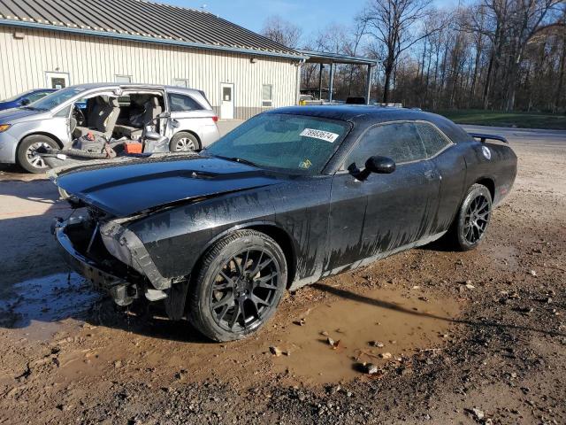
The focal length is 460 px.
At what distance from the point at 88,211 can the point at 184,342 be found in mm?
1187

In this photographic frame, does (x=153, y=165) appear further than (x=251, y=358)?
Yes

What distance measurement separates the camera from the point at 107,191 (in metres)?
3.14

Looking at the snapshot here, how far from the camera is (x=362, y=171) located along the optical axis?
380 cm

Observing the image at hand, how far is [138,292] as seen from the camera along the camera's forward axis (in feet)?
9.34

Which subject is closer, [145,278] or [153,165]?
[145,278]

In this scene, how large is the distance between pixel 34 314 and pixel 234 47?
2006cm

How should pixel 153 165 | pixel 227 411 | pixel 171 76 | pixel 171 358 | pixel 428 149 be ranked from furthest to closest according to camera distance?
pixel 171 76, pixel 428 149, pixel 153 165, pixel 171 358, pixel 227 411

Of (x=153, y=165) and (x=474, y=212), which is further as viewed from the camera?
(x=474, y=212)

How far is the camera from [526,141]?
18.8 meters

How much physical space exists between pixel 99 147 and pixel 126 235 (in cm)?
594

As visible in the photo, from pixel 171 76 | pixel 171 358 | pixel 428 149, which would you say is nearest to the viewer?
pixel 171 358

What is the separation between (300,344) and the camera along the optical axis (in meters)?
3.27

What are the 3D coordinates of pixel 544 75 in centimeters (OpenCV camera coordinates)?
(2843, -1487, 5031)

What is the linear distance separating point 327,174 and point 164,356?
178 centimetres

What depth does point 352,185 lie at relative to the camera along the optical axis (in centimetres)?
370

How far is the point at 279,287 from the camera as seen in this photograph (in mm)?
3377

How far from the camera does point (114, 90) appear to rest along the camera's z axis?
844cm

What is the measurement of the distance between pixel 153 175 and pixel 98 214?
1.57 feet

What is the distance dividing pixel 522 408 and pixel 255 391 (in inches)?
60.6

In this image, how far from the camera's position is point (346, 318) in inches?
146

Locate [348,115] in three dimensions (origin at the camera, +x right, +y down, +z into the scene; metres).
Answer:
(0.59, -0.86, 4.11)

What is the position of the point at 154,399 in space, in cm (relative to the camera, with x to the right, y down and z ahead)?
(-72, 105, 259)
